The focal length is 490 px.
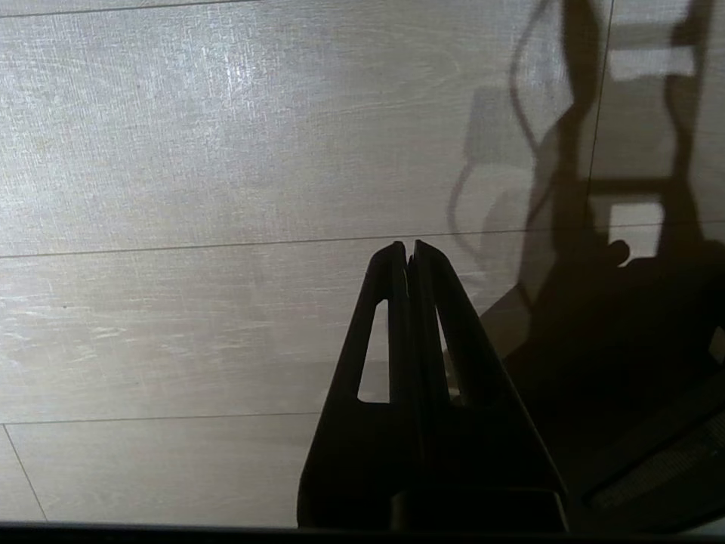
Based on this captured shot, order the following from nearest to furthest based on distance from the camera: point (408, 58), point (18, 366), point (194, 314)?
point (408, 58) < point (194, 314) < point (18, 366)

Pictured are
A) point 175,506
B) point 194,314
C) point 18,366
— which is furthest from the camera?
point 175,506

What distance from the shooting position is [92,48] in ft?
1.282

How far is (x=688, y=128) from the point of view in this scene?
0.406 metres

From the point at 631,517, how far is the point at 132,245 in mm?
443

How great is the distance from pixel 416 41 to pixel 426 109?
0.051 m

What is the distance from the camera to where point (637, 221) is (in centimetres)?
43.9

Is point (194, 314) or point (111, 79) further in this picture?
point (194, 314)

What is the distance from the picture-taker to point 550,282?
46.4 centimetres

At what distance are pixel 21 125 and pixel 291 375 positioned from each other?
1.080 ft

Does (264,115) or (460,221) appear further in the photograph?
(460,221)

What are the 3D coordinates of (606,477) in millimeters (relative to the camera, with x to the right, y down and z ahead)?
(159, 134, 317)

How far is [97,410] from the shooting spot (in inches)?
21.28

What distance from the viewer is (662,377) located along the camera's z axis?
50.0 cm

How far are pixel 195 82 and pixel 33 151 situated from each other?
0.521 feet

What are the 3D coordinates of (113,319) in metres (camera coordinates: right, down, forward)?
(-0.247, 0.047, 0.490)

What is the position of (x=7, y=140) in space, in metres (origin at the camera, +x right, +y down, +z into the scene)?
(-0.303, -0.112, 0.421)

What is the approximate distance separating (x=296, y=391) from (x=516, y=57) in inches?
14.78

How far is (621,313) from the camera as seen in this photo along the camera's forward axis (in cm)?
47.5

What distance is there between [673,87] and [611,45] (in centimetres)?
6.3

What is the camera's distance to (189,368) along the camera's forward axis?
0.512 metres

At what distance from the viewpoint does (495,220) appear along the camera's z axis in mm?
441

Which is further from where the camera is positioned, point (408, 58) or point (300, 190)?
point (300, 190)
